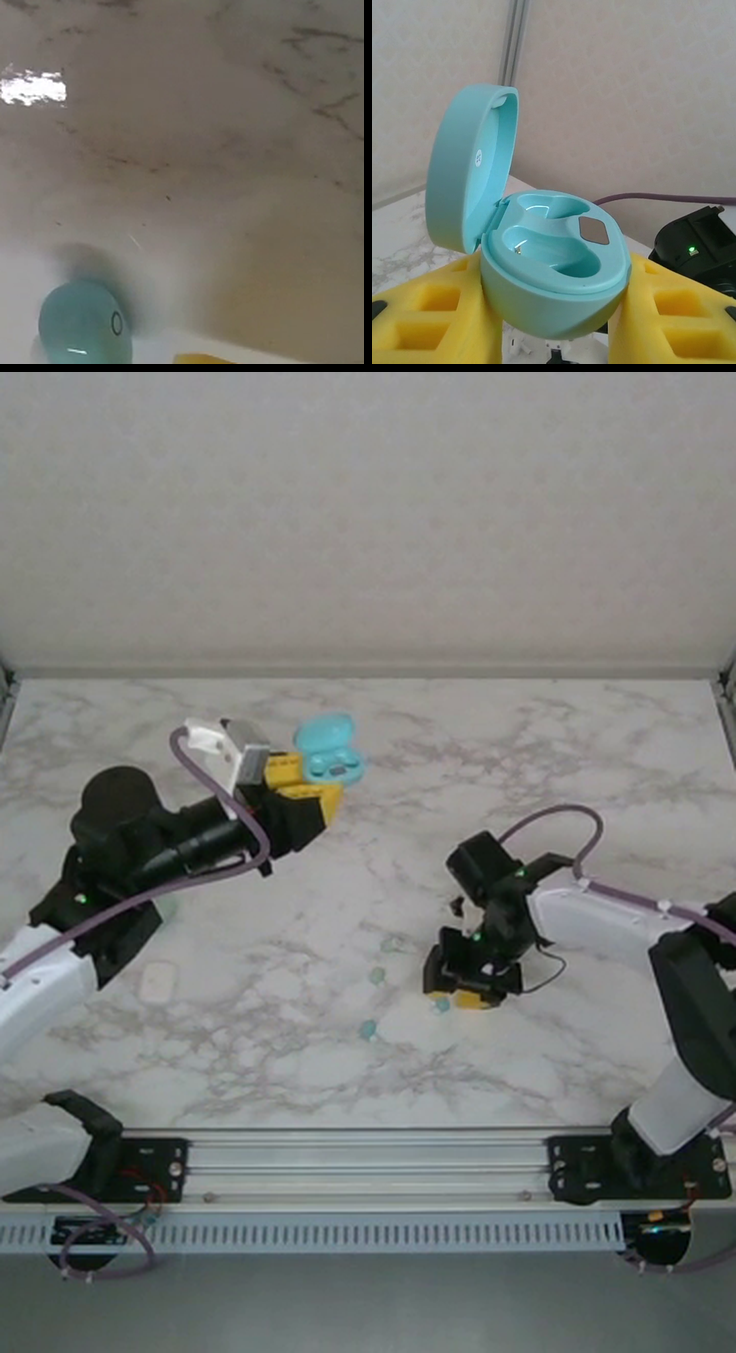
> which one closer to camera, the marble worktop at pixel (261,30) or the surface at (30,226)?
the marble worktop at pixel (261,30)
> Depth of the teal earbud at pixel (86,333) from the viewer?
9.6 cm
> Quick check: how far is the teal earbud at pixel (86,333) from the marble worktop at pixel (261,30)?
5.8 cm
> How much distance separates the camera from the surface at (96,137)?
8.4 cm
